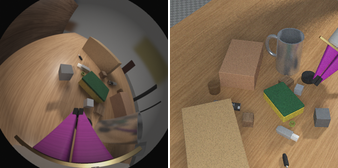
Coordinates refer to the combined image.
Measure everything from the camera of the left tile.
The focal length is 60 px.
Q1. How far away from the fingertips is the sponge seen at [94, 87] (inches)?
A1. The sponge seen at [94, 87] is 2.9in away.

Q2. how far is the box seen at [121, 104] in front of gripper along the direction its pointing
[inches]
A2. About 2.1in.

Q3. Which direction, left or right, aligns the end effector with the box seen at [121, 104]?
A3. Right, judging by the image.

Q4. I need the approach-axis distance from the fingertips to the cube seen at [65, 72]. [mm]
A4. Roughly 26mm.

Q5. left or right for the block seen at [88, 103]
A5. Right, I think.

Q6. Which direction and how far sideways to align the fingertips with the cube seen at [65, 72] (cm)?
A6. It comes to 3.2cm to the left.

